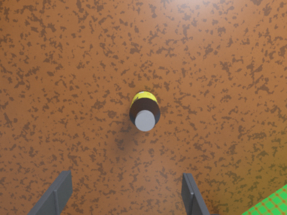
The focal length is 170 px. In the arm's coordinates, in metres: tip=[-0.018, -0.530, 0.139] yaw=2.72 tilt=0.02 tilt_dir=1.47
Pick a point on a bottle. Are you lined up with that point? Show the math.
Bottle: at (144, 110)
Going straight down, the gripper lands at: (136, 114)
Gap right in the picture ≈ 0.014 m
Gap up in the picture ≈ 0.008 m
Picture right, in the arm's axes = (cos(yaw), sin(yaw)) = (cos(2.72), sin(2.72)) = (-0.912, 0.409)
Picture up, in the arm's axes = (-sin(yaw), cos(yaw)) = (-0.409, -0.912)
Move = gap right × picture right + gap up × picture up = 0.014 × (-0.912, 0.409) + 0.008 × (-0.409, -0.912) = (-0.016, -0.002) m
Goal = tip + move = (-0.018, -0.530) + (-0.016, -0.002) = (-0.034, -0.532) m
Distance to move = √((-0.016)² + (-0.002)²) = 0.016 m
Lined up (within 0.02 m)? 0.016 < 0.02, so yes
